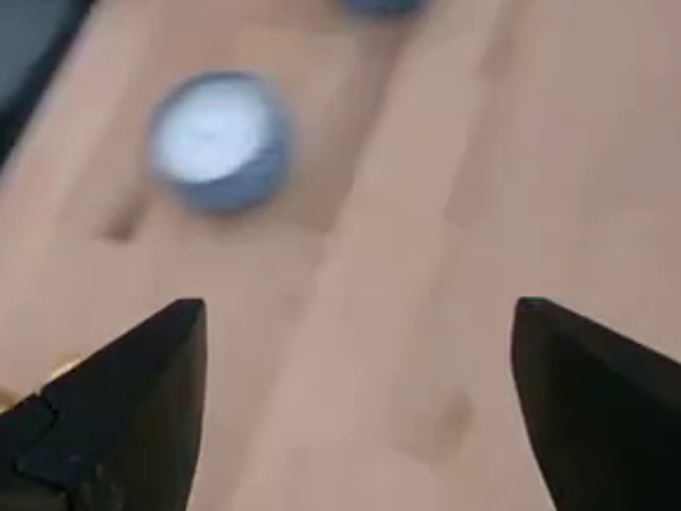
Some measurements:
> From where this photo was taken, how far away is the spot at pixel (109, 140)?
Approx. 15.3 inches.
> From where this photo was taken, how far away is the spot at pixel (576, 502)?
Approx. 3.6 inches.
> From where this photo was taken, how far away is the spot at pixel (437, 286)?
Approx. 12.7 inches.
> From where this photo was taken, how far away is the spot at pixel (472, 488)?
Approx. 11.5 inches.
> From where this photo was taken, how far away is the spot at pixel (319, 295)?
Approx. 13.1 inches.
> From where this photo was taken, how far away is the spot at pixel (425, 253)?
Approx. 13.0 inches.
